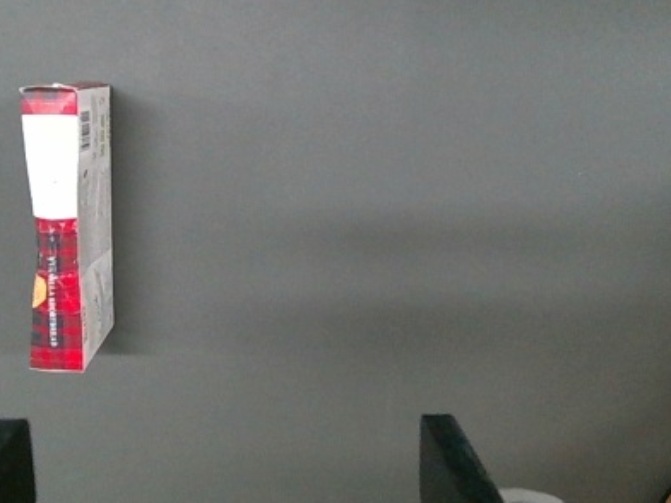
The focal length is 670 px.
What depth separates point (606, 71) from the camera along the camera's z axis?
1.787 ft

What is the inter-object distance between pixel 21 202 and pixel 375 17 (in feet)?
1.065

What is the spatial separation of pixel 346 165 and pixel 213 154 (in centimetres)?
10.9

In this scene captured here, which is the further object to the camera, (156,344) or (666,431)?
(666,431)

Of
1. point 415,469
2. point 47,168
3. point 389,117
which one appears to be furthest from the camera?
point 415,469

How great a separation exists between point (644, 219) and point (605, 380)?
14.7 cm

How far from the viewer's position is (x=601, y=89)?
54.9 centimetres

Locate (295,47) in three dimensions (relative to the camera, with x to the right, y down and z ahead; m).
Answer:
(-0.032, -0.162, 0.514)

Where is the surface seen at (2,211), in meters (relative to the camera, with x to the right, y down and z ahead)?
(-0.276, -0.033, 0.525)

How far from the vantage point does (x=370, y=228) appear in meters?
0.560

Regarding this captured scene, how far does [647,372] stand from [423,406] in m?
0.199

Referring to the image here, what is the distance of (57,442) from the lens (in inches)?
23.04

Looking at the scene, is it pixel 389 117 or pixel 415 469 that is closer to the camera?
pixel 389 117

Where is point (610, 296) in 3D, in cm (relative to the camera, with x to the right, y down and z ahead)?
(23.4, 3.8, 59.8)

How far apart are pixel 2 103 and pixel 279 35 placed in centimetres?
22.8

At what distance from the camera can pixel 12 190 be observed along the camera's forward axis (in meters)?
0.521

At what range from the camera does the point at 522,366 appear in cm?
61.0

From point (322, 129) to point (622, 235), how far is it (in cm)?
27.0

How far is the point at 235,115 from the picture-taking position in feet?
1.721

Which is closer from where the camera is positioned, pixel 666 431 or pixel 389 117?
pixel 389 117

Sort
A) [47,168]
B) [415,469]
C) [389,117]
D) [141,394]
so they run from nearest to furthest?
[47,168]
[389,117]
[141,394]
[415,469]

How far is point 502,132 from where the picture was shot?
54.9 centimetres

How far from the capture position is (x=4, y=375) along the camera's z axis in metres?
0.563
